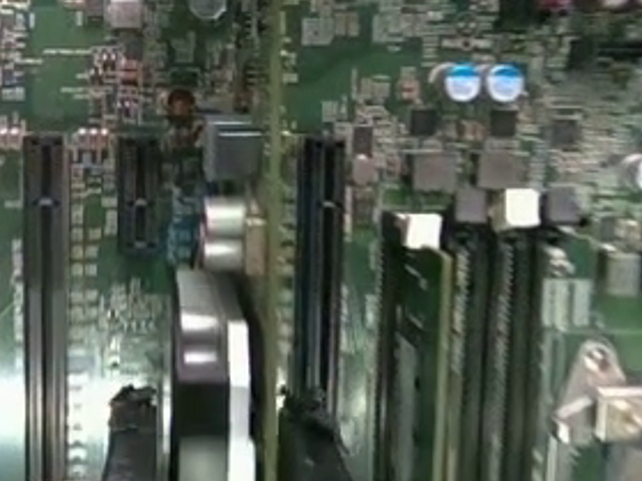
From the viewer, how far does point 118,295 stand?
204mm

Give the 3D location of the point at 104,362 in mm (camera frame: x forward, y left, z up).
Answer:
(206, 50, -28)

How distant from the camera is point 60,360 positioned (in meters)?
0.204

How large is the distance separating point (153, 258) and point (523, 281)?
0.085 m

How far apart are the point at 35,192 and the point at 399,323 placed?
88 millimetres

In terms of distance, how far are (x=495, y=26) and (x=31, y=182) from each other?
111 millimetres

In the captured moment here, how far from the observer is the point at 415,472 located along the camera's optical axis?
0.224 m

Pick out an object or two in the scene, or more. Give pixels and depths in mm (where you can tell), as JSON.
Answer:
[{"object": "gpu", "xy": [212, 369]}, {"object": "green motherboard", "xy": [130, 84], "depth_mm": 197}]

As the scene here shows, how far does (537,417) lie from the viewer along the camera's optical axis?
22.8 centimetres

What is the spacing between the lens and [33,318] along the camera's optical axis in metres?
0.201

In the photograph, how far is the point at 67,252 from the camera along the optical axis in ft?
0.656

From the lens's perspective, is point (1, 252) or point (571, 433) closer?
point (1, 252)

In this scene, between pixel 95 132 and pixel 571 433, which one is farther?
pixel 571 433

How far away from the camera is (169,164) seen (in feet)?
0.662

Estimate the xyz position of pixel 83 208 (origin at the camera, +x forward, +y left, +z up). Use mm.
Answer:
(199, 53, 7)

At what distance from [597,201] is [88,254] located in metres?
0.118

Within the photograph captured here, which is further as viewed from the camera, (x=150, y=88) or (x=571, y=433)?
(x=571, y=433)

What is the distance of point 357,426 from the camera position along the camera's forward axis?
0.220 m
